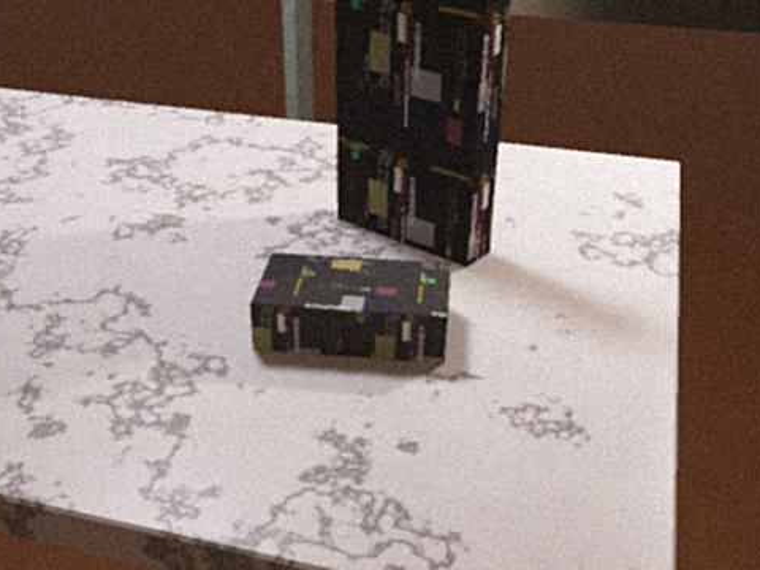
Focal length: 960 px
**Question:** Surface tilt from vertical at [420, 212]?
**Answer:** 0 deg

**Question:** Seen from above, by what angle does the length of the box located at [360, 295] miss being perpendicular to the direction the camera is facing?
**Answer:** 6 deg

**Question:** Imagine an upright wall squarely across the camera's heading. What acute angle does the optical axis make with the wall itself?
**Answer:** 60 deg

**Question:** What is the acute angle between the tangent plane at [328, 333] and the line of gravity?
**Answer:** 0 deg

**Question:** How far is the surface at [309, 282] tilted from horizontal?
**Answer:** 0 deg

